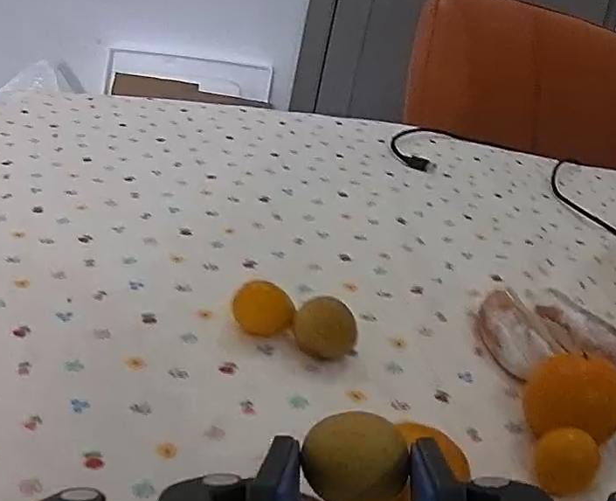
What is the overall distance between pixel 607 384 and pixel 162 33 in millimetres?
1726

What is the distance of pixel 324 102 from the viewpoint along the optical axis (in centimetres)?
184.1

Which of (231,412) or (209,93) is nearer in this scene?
(231,412)

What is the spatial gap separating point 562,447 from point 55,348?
20.4 cm

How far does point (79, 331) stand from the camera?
0.871 ft

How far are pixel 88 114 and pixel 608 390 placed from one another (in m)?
0.460

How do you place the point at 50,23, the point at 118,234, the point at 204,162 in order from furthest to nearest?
the point at 50,23 → the point at 204,162 → the point at 118,234

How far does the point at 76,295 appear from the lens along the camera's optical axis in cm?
29.1

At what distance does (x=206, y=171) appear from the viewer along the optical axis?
0.449 m

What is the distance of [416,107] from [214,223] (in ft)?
1.198

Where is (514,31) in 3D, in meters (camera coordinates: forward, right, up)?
(0.777, 0.260, 0.286)

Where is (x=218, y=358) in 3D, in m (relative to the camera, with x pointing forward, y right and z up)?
(0.267, -0.038, -0.045)

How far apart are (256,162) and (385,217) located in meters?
0.114

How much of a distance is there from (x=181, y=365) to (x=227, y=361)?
0.065 ft

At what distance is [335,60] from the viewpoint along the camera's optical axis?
5.863 ft

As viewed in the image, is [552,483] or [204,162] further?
[204,162]

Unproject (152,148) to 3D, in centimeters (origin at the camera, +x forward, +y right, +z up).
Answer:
(47.5, -11.7, 7.7)

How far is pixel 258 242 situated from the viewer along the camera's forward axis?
1.210ft

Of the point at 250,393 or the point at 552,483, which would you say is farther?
the point at 250,393

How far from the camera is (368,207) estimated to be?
0.436 m

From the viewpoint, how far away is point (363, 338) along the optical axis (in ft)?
0.982

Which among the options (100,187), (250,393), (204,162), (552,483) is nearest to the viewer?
(552,483)

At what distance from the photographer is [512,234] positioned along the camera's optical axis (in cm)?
44.0
